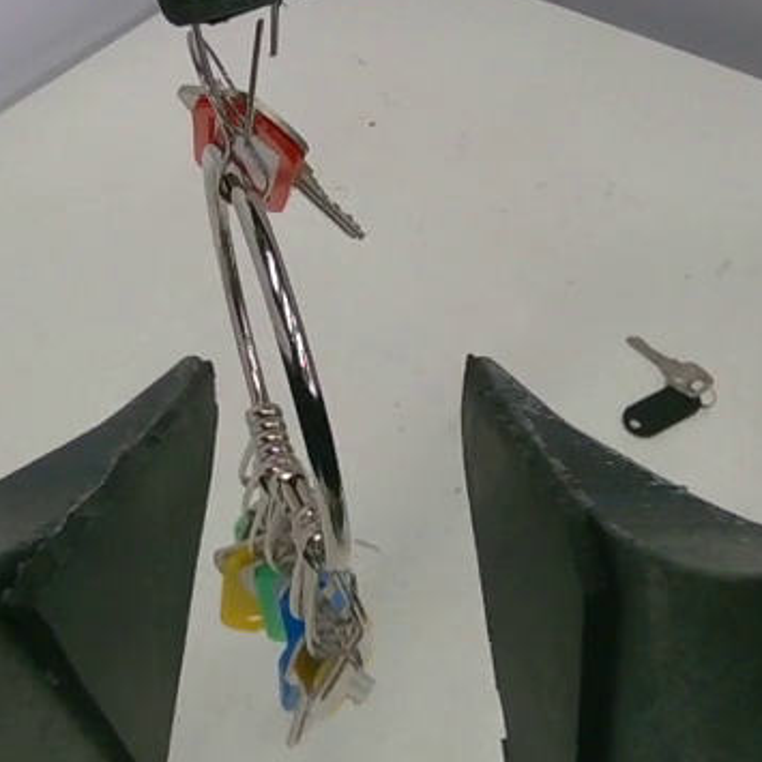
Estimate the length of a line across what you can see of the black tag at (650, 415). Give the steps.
Actual size ~ 4.2 cm
Edge pixels: (626, 428), (690, 396)
Apparent size = sqrt((690 - 626)**2 + (428 - 396)**2) = 72 px
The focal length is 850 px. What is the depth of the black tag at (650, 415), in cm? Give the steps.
Depth = focal length * actual size / apparent size = 850 * 4.2 / 72 = 49.6 cm
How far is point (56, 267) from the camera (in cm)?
57.7
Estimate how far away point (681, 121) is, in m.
0.632
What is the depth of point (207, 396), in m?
0.134
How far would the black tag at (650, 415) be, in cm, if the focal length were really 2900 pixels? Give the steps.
Depth = focal length * actual size / apparent size = 2900 * 4.2 / 72 = 169.2 cm
